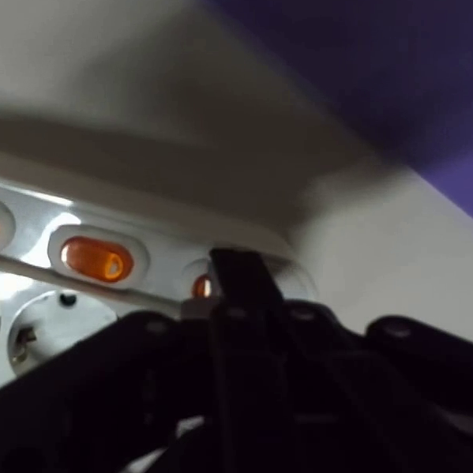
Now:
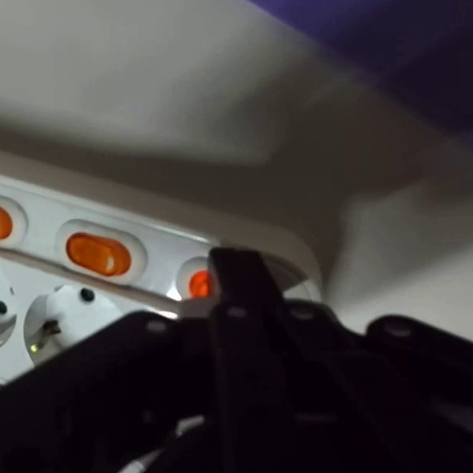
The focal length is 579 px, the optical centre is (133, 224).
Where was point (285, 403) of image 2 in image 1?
on the gripper
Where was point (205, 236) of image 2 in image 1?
hidden
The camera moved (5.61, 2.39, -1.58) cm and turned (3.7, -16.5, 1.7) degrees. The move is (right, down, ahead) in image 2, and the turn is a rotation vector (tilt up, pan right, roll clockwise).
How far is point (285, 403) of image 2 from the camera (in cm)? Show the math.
Match in image 1: it moves with the camera, so can't triangulate
Depth ≈ 9.1 cm
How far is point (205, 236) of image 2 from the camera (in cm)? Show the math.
Match in image 1: hidden, so can't triangulate
Depth ≈ 17.4 cm
